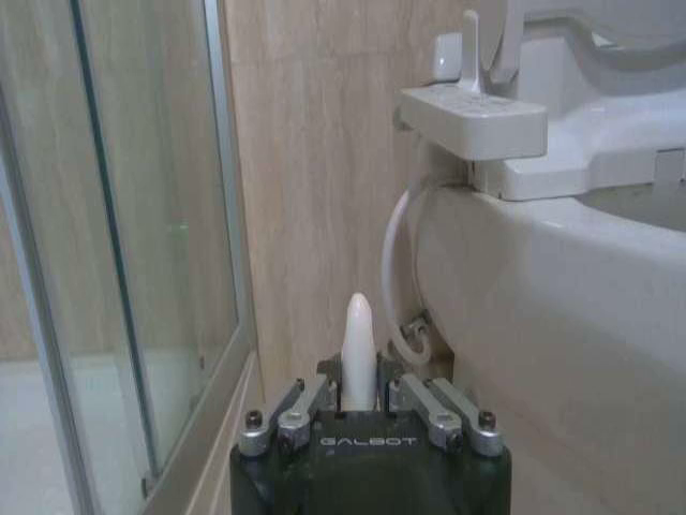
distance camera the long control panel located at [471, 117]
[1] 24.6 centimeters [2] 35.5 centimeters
1
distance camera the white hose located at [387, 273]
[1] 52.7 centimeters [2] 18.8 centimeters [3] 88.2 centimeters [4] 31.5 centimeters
1
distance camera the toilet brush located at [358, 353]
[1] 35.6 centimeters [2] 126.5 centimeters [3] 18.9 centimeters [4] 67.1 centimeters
3
